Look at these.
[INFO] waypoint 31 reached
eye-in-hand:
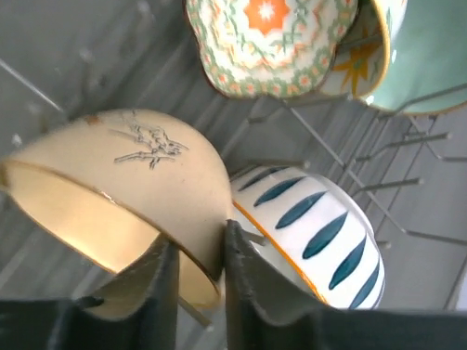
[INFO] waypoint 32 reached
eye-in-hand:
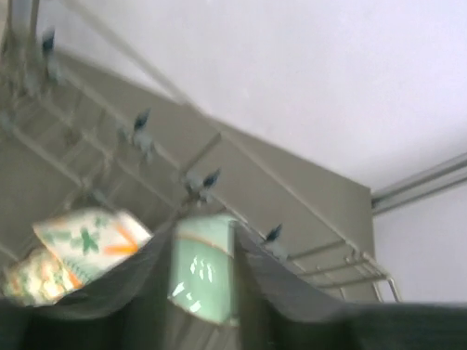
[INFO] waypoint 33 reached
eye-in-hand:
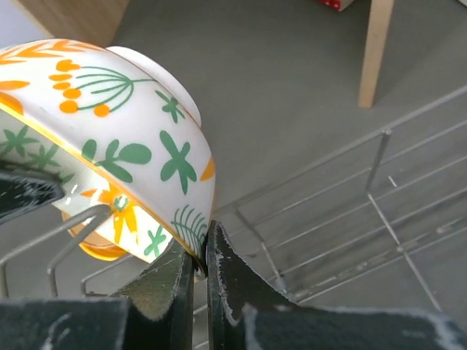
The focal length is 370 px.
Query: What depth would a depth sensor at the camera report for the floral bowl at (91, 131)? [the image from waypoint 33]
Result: 3.5in
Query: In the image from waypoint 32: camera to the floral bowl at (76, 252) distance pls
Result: 8.8in
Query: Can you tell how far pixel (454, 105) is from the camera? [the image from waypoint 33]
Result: 15.7in
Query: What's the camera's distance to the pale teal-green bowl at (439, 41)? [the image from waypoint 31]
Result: 10.7in
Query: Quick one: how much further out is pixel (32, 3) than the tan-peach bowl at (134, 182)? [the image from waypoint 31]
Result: 4.0in
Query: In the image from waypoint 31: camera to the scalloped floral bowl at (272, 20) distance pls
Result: 8.7in
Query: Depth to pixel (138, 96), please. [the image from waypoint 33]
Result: 4.2in
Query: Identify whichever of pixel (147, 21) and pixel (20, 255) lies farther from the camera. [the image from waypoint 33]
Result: pixel (147, 21)
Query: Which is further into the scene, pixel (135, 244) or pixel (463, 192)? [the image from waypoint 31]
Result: pixel (463, 192)
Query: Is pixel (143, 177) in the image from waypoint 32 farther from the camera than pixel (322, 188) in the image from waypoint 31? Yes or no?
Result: yes
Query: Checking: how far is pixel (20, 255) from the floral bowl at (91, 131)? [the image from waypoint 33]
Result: 18.1in
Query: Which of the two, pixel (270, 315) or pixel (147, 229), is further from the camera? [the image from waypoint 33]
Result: pixel (147, 229)
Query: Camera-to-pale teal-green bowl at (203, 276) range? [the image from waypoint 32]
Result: 13.9in
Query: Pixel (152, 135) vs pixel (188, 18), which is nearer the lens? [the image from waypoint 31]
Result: pixel (152, 135)
